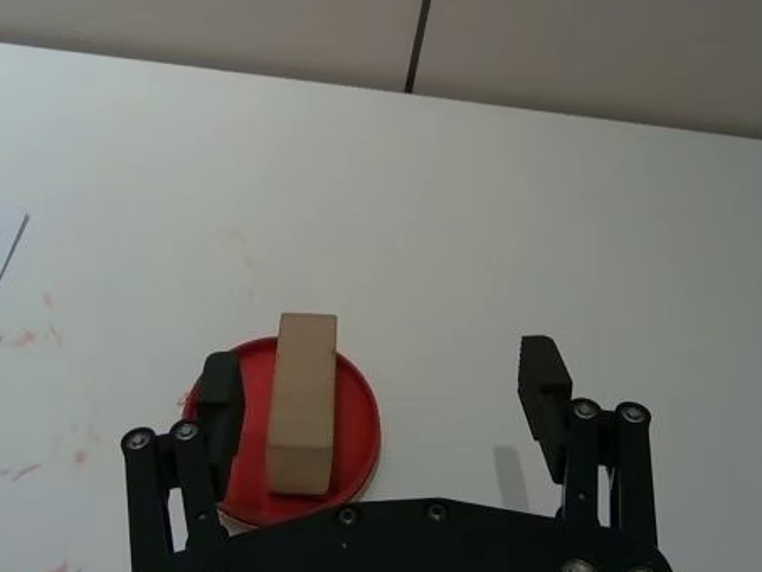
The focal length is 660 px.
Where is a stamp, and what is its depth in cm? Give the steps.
Position in the image: (303, 401)
Edges: (297, 493), (307, 313)
Size in the image = sqrt((307 - 297)^2 + (493 - 313)^2) = 180 px
Actual size: about 5.4 cm
Depth = focal length * actual size / size in the image = 660 * 5.4 / 180 = 19.8 cm
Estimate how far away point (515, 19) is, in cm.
33.8
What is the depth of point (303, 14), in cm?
34.7
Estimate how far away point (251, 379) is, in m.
0.235
